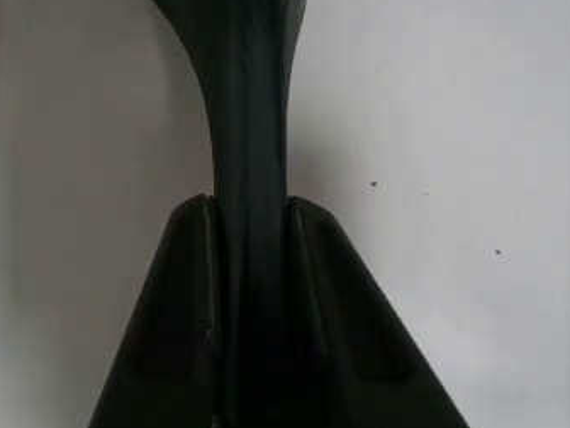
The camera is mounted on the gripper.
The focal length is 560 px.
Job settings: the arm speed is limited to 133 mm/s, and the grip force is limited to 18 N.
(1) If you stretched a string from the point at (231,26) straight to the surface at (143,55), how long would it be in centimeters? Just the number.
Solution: 5.4
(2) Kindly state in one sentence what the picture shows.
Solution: The picture shows a dark object with a narrow section and a flared upper end between two dark gripper fingers, against a pale surface.
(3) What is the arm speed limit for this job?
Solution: The arm speed limit is 133 mm/s.
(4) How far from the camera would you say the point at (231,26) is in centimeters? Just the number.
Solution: 11.3
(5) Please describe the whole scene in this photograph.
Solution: Two dark gripper fingers extend upward from the bottom of the view, with a long dark object between them that widens towards the top edge. Behind them is a plain pale grey surface with a few small dark specks on the right.
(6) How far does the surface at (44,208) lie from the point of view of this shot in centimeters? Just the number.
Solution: 15.3
